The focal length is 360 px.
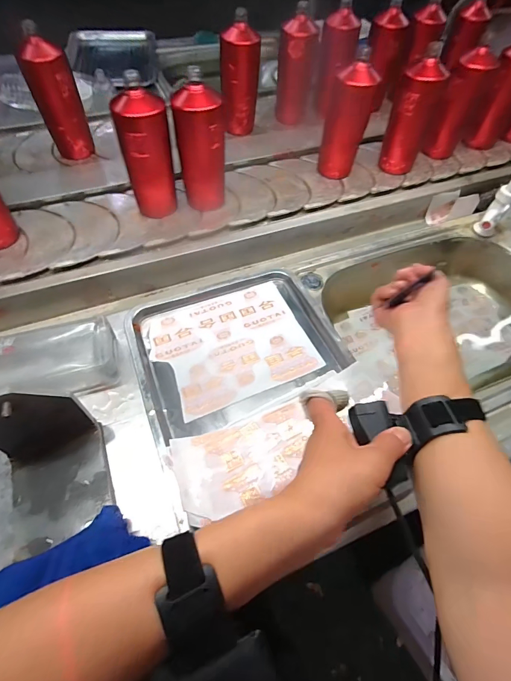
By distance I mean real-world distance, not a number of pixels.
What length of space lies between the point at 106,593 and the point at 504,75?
1.050 meters

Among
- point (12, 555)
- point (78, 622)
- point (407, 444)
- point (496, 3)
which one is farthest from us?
point (496, 3)

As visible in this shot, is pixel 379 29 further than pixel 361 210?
Yes

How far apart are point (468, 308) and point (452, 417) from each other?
48.6cm

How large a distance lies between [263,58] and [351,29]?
36.0 cm

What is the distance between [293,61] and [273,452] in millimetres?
823

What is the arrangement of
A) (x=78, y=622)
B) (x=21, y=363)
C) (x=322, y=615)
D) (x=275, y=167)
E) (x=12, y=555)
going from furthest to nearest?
1. (x=322, y=615)
2. (x=275, y=167)
3. (x=21, y=363)
4. (x=12, y=555)
5. (x=78, y=622)

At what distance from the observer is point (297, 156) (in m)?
0.790

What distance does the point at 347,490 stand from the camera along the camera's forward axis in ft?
0.792

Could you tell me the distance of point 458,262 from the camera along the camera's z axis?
2.433ft

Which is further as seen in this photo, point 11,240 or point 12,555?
point 11,240

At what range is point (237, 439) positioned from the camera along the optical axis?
0.442m

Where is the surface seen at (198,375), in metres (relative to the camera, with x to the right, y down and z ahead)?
(-0.080, 0.050, 0.500)

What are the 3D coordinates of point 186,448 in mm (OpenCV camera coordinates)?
(-82, 129, 422)

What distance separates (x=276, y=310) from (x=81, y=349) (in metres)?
0.290

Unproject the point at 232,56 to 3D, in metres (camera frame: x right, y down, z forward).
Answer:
(-0.046, -0.580, 0.726)

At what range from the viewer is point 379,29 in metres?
0.803

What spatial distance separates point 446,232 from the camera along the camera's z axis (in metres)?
0.699

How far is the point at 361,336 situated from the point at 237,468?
14.84 inches

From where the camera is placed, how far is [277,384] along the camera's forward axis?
49.5cm

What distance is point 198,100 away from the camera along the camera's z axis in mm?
539

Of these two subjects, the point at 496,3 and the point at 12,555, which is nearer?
the point at 12,555

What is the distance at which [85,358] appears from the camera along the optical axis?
47.1 cm
